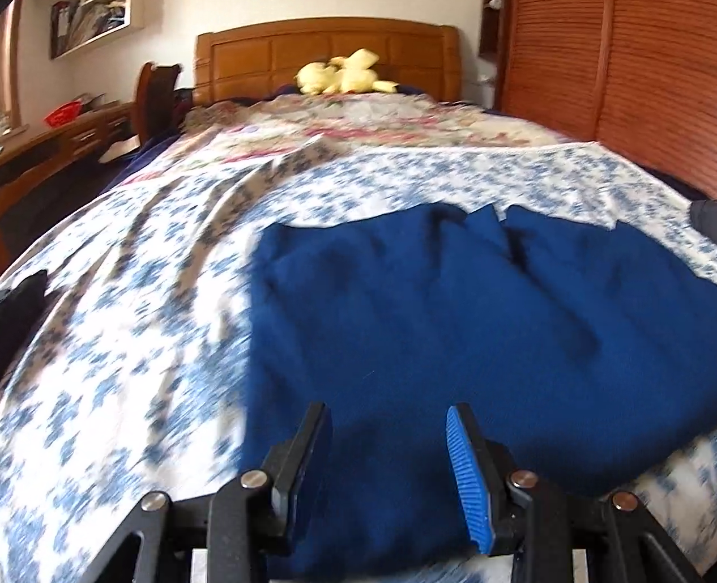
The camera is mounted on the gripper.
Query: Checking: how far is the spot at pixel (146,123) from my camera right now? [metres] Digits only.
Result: 0.971
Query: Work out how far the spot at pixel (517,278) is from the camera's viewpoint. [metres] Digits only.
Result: 0.240
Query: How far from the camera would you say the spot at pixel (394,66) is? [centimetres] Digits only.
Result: 159.0
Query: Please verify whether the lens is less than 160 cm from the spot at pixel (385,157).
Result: yes
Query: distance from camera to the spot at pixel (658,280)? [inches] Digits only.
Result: 10.4
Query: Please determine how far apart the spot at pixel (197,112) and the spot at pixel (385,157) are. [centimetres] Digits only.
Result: 112.8
